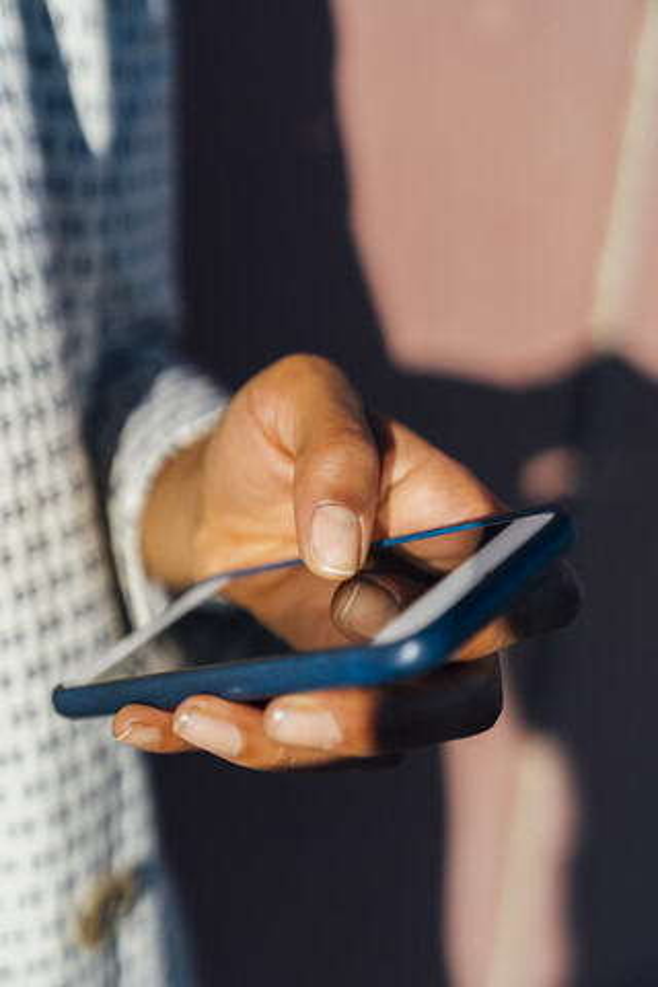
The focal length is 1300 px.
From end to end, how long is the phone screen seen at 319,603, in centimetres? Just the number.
13.0

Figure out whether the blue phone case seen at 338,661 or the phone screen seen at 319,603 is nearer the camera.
blue phone case

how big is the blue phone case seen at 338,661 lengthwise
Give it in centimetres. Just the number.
12.1

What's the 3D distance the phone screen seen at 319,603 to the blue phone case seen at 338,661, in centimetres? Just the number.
7.3

